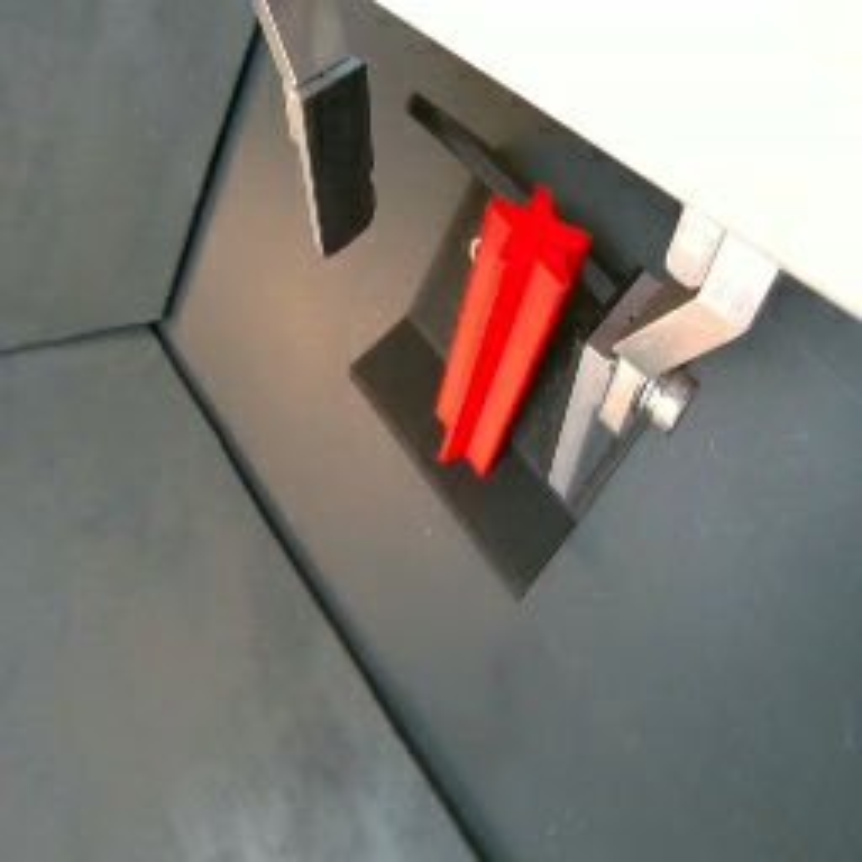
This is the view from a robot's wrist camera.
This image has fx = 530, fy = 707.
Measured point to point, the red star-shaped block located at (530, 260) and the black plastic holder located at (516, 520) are 105mm apart.
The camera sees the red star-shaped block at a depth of 169mm.
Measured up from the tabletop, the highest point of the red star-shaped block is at 87mm.
